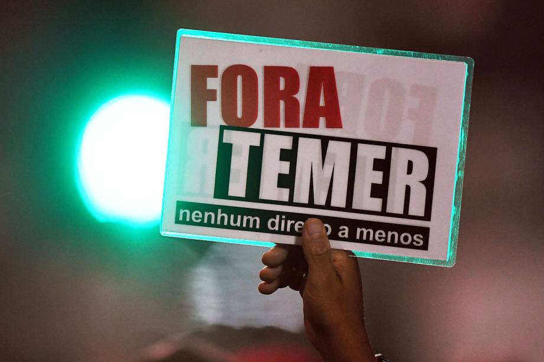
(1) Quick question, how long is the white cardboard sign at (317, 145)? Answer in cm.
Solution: 30.2 cm
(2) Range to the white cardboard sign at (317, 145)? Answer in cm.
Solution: 63.1 cm
